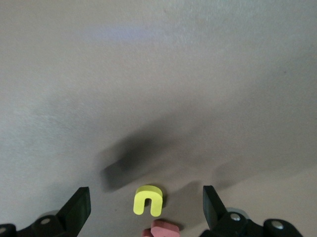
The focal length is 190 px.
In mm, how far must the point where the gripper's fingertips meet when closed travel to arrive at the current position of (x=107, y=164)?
40

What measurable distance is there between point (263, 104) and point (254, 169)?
5.3cm

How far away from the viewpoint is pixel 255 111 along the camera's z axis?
0.14 m

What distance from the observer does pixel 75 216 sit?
0.12 meters

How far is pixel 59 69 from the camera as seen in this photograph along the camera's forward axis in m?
0.14

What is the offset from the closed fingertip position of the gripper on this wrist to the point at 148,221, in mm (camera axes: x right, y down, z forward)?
(0, 32, 6)

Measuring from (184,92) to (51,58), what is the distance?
10.0 cm

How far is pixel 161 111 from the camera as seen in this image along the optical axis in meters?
0.14

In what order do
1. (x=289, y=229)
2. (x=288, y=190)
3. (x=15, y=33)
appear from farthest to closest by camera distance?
(x=288, y=190)
(x=15, y=33)
(x=289, y=229)

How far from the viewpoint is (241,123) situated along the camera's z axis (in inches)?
5.76

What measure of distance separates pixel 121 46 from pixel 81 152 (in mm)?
89

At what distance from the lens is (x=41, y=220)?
10.2 centimetres

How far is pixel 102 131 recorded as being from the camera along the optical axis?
150mm

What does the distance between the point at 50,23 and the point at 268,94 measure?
16.4 centimetres

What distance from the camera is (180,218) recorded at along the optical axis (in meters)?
0.17

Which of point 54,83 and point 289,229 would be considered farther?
point 54,83

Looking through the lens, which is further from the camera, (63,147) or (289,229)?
(63,147)

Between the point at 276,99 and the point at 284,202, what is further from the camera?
the point at 284,202

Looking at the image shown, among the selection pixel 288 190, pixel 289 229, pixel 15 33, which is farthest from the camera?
pixel 288 190

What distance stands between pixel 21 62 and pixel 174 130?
4.84 inches

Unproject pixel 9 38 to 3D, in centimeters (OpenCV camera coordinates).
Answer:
(-10.5, -5.7, 13.4)

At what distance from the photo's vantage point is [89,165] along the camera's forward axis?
0.16 metres

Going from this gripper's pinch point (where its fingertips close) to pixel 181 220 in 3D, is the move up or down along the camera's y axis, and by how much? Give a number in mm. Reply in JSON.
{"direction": "down", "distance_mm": 31}

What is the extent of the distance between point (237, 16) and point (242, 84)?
46mm

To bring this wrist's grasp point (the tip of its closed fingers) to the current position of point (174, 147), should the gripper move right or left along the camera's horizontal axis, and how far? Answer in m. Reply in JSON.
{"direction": "right", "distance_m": 0.023}

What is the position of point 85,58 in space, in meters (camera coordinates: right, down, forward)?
(-0.053, -0.044, 0.136)

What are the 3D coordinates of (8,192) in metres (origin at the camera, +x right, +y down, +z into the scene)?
(-0.131, 0.064, 0.165)
